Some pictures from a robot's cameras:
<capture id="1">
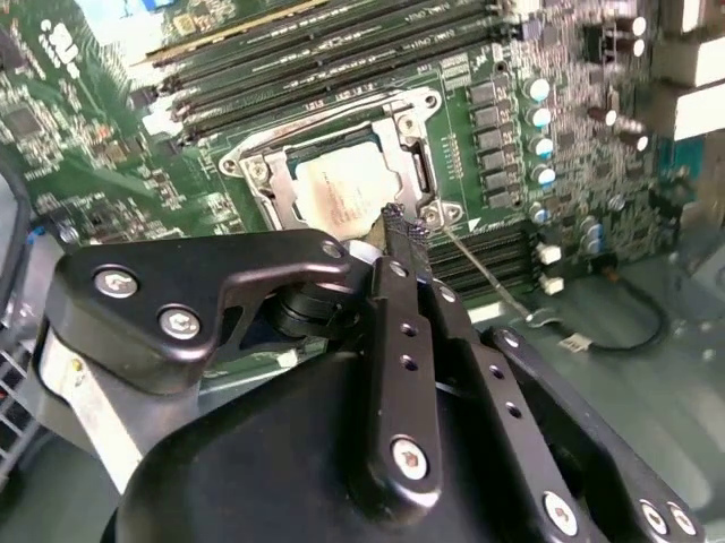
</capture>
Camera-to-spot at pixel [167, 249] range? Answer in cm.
8.4
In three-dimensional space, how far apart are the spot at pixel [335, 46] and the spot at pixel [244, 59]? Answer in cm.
3.7
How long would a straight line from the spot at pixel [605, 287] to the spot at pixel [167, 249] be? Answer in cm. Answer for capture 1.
22.9
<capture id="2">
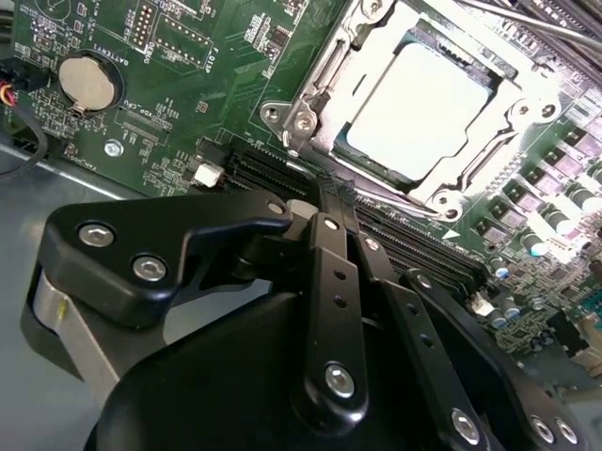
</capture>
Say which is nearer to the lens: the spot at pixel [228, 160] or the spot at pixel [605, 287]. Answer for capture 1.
spot at pixel [228, 160]
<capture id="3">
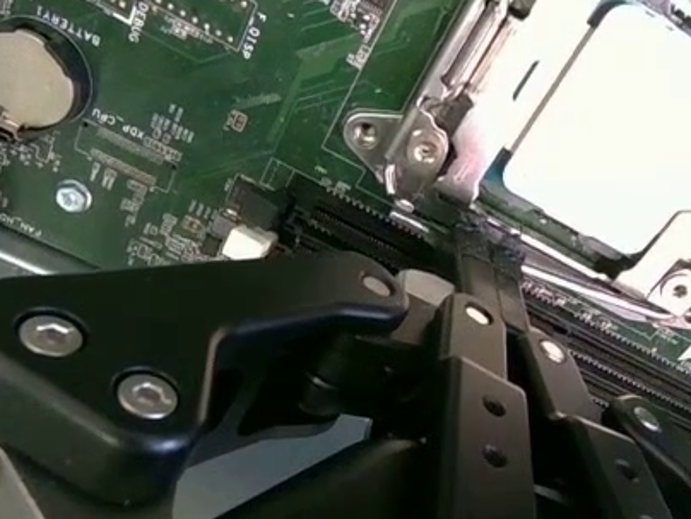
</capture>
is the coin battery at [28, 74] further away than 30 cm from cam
No
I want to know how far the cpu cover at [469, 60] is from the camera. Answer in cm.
13.5
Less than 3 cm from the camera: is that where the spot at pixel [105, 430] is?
No
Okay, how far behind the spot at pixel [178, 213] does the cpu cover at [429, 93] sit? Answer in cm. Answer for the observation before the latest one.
4.6
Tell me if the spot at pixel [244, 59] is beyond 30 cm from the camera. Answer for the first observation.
No
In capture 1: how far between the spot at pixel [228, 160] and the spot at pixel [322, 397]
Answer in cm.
15.4
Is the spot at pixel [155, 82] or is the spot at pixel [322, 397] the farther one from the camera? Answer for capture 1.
spot at pixel [155, 82]
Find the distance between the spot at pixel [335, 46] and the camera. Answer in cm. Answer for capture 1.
17.9
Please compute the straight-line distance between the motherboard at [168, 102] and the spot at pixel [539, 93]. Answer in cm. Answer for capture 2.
14.3
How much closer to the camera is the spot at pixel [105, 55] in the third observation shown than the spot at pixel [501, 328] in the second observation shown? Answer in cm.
6.8
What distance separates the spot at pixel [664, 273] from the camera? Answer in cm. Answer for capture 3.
15.2
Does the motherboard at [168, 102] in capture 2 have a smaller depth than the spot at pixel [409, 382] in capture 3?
No
